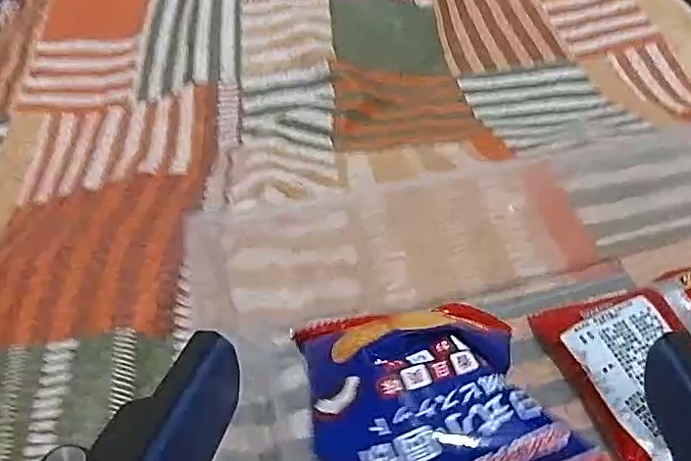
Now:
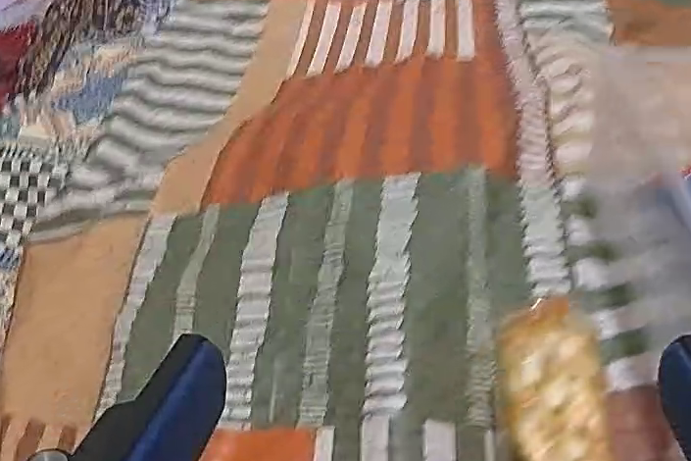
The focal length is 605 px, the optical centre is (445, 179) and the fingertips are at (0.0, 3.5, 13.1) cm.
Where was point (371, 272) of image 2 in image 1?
[27, 448]
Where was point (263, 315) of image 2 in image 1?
out of view
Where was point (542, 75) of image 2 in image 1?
[229, 196]
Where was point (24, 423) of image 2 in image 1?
out of view
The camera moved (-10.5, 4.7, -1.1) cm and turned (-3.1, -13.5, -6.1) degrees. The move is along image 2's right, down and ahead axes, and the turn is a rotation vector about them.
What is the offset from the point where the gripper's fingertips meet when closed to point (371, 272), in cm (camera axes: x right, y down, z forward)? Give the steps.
In image 1: (27, 448)
Lens distortion: too large to triangulate
Depth by eye ≈ 24.3 cm
Right of the camera = (x − centre x) × depth / focal length = (371 − 445) × 24.3 / 605 = -3.0 cm
Down from the camera = (y − centre y) × depth / focal length = (272 − 179) × 24.3 / 605 = 3.7 cm
From the fingertips = (right, down, depth) − fingertips = (-3.0, 3.7, 24.3) − (0.0, 3.5, 13.1) = (-3.0, 0.2, 11.2) cm
If I closed now, would that point be between the fingertips? no
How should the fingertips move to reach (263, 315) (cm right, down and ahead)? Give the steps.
In image 1: out of view, so can't triangulate
Depth by eye ≈ 24.2 cm
Right of the camera ≈ -7.7 cm
Down from the camera ≈ 5.7 cm
From the fingertips = (right, down, depth) − fingertips = (-7.7, 5.7, 24.2) − (0.0, 3.5, 13.1) = (-7.7, 2.2, 11.1) cm
If I closed now, would that point be between the fingertips? no
